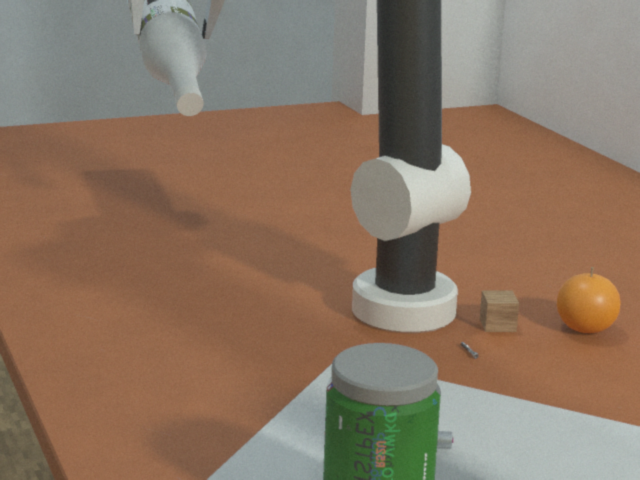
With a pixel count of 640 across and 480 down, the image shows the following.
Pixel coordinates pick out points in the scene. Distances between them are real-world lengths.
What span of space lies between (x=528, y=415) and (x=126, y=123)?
3.493ft

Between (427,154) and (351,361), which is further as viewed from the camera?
(427,154)

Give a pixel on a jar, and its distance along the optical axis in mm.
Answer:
(381, 414), 915 mm

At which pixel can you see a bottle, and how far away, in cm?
(173, 49), 149.8 cm

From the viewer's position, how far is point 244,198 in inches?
67.71

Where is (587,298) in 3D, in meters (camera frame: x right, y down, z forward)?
(0.272, 0.059, 1.314)

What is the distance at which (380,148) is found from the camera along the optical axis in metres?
1.31

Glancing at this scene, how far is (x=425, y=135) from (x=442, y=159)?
0.04m

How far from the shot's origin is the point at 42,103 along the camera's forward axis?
3.70m

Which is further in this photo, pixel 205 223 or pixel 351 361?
pixel 205 223

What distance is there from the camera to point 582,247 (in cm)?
158.5

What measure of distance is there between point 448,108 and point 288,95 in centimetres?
142.1

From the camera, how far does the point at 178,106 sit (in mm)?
1446

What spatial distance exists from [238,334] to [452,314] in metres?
0.23

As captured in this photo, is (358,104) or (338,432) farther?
(358,104)

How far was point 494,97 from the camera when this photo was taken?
7.321 ft

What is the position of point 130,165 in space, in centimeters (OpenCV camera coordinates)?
(-27.0, -10.6, 184.1)

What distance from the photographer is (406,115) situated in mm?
1276

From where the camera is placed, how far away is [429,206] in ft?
4.24
